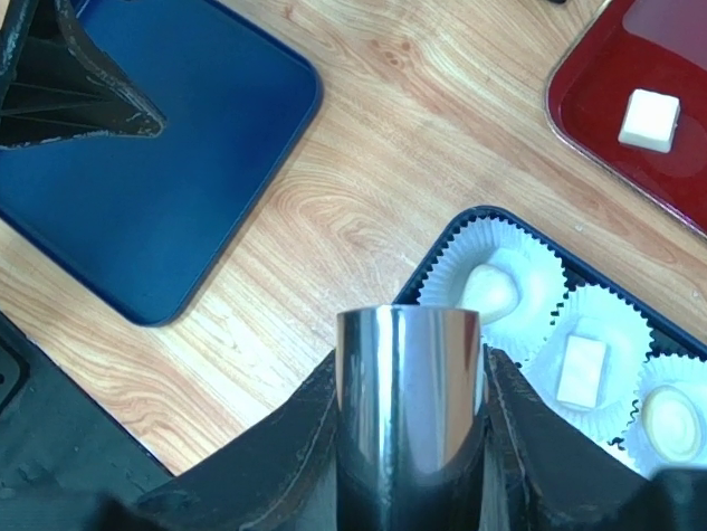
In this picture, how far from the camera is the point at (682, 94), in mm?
Roughly 370 mm.

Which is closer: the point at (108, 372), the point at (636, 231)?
The point at (636, 231).

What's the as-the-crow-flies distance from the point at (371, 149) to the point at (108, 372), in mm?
Roughly 207 mm.

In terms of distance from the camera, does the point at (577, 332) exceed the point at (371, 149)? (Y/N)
N.

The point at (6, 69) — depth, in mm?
Roughly 274 mm.

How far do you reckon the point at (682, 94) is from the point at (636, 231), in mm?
Roughly 77 mm.

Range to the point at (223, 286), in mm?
Roughly 432 mm.

